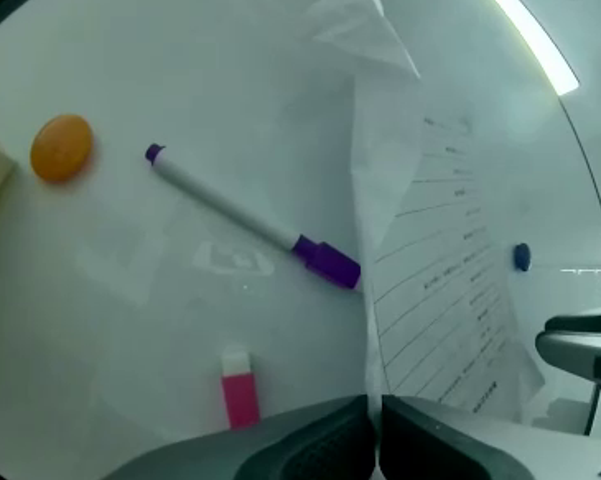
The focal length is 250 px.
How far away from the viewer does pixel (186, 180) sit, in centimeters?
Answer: Around 10.7 centimeters.
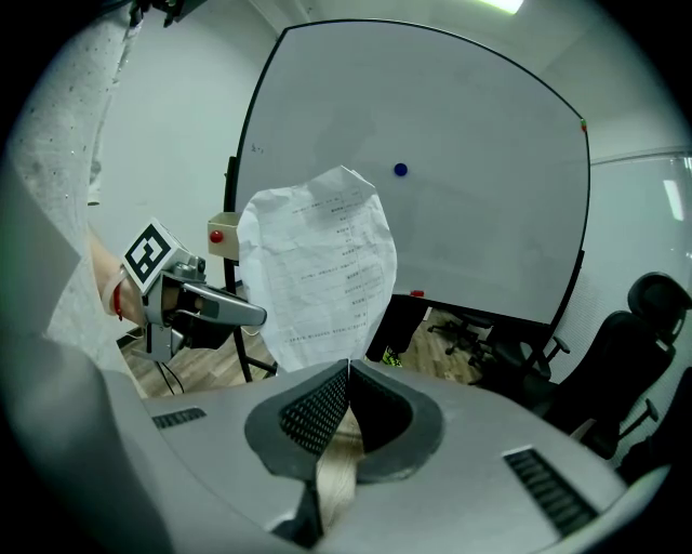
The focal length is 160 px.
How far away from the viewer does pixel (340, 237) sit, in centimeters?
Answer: Around 20.8 centimeters.
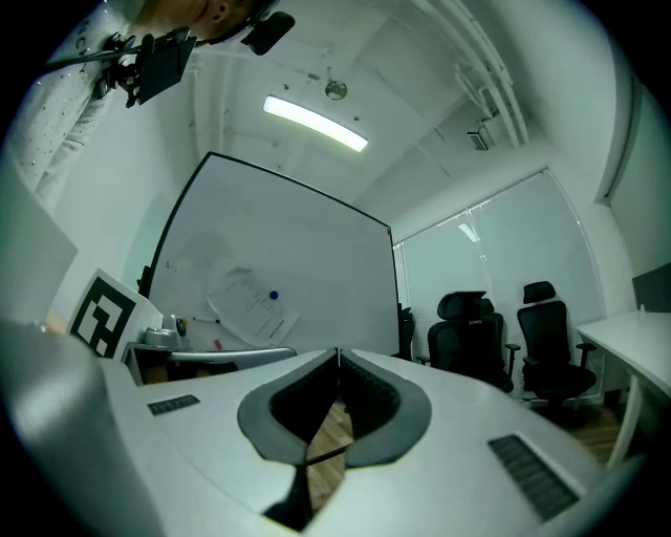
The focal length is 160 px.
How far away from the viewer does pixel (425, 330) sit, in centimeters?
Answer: Around 216.1 centimeters.
